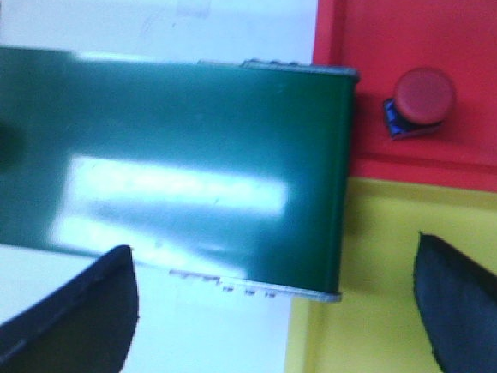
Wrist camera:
Query: How far are the pincers' tips from the yellow tray seen at (403, 261)?
Result: Distance from the fingertips to the yellow tray seen at (403, 261): 244 mm.
Query: How far are the pincers' tips from the red tray seen at (480, 14)?
Result: Distance from the fingertips to the red tray seen at (480, 14): 327 mm.
